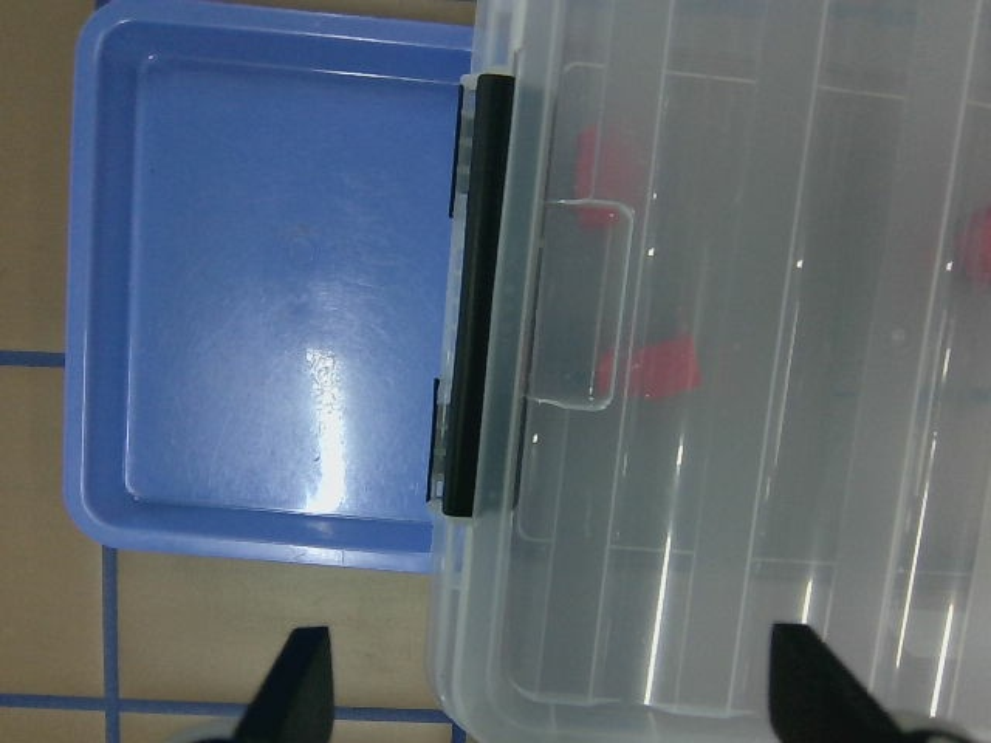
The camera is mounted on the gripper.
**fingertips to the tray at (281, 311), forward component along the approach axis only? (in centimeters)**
~30.8 cm

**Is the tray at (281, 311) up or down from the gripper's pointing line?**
Up

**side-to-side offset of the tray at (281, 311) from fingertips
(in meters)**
Left by 0.153 m

